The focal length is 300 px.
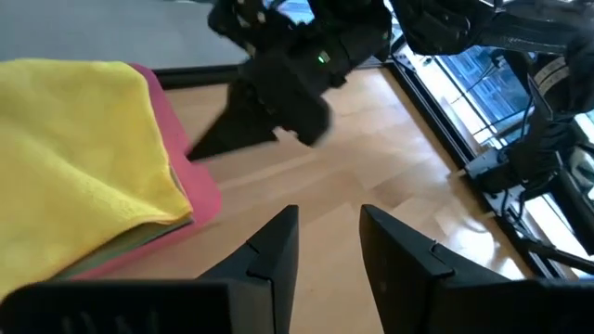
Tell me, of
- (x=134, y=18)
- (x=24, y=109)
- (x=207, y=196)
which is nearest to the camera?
(x=24, y=109)

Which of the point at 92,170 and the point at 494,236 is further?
the point at 494,236

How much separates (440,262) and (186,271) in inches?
11.69

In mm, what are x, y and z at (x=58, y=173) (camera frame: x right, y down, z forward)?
(-192, 3, 237)

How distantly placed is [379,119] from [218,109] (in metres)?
0.344

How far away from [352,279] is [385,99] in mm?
425

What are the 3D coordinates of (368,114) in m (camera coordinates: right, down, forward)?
(0.139, -0.113, 0.610)

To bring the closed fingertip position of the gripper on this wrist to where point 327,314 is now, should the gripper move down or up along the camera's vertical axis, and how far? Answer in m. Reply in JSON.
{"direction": "down", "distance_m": 0.156}

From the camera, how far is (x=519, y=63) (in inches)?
37.79

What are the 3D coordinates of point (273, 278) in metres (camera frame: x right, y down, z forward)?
(-0.006, 0.025, 0.069)

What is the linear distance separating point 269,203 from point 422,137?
442 millimetres

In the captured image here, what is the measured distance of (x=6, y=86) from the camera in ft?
0.786

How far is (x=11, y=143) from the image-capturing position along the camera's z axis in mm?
230

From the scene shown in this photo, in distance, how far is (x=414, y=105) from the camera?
0.734m

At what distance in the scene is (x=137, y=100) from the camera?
284mm

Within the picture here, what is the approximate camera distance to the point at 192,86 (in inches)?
16.53

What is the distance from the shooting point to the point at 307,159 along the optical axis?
0.467m

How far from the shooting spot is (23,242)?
0.209 metres

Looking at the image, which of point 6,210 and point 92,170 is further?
point 92,170

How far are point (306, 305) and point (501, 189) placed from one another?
21.66 inches

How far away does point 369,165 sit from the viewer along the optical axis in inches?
21.19

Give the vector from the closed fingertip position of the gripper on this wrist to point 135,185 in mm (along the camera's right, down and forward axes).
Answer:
(-155, -6, 154)

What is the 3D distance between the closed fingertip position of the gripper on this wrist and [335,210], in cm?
34.3

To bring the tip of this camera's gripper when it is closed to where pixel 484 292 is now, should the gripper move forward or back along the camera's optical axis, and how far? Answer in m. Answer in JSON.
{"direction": "back", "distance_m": 0.064}

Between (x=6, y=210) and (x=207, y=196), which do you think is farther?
(x=207, y=196)

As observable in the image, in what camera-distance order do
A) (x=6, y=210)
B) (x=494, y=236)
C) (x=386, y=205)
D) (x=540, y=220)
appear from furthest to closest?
(x=540, y=220), (x=494, y=236), (x=386, y=205), (x=6, y=210)
